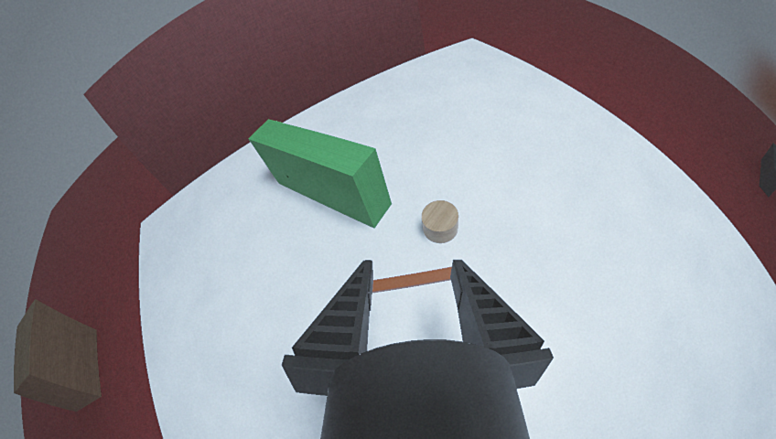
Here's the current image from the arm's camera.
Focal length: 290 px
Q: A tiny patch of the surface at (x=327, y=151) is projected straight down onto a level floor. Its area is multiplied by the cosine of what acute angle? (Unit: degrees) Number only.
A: 0
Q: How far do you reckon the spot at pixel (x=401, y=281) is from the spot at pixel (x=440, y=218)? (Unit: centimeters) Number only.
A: 6.4
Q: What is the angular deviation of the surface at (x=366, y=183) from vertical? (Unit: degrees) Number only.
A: 0
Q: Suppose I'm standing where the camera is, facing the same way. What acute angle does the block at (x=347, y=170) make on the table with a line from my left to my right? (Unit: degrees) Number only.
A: 32
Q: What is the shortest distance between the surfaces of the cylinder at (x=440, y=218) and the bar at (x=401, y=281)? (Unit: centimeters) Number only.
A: 2.5
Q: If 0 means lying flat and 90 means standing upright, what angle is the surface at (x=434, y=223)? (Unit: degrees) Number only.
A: 0
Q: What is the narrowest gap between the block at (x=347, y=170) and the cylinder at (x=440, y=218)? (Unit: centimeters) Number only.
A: 4.0
